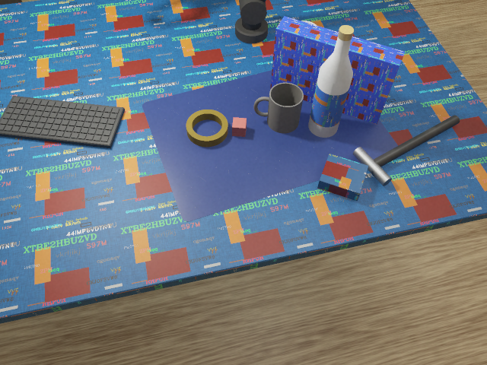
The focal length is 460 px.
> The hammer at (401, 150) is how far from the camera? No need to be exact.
1.13 m
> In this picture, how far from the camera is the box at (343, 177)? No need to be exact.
1.07 m
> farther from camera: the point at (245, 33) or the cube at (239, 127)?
the point at (245, 33)
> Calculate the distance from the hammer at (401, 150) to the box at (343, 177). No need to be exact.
0.18 m
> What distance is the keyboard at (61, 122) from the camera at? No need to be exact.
1.17 m
